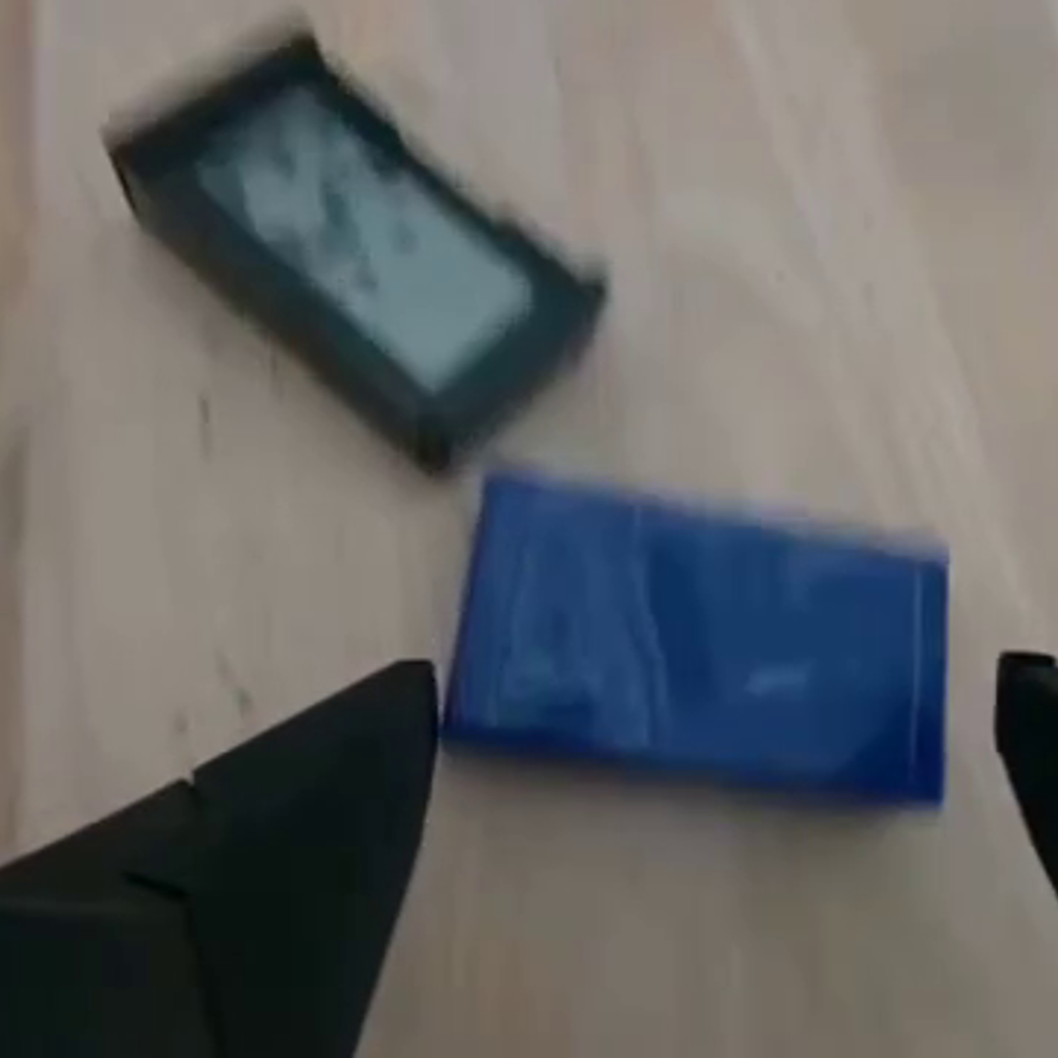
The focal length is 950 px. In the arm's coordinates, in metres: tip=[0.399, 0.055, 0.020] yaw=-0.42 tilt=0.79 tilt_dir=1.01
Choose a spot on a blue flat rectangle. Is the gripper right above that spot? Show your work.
Blue flat rectangle: at (695, 636)
Where the gripper would land: (703, 709)
Error right in the image ≈ -0.001 m
Error up in the image ≈ 0.009 m
Image right, in the arm's axes = (cos(yaw), sin(yaw)) = (cos(-0.42), sin(-0.42)) = (0.913, -0.408)
Image up, in the arm's axes = (-sin(yaw), cos(yaw)) = (0.408, 0.913)
Move = error right × image right + error up × image up = -0.001 × (0.913, -0.408) + 0.009 × (0.408, 0.913) = (0.003, 0.009) m
New position = tip + move = (0.399, 0.055) + (0.003, 0.009) = (0.402, 0.064) m
Length of the move = √(0.003² + 0.009²) = 0.009 m
Lined up (within 0.02 m)? 0.009 < 0.02, so yes
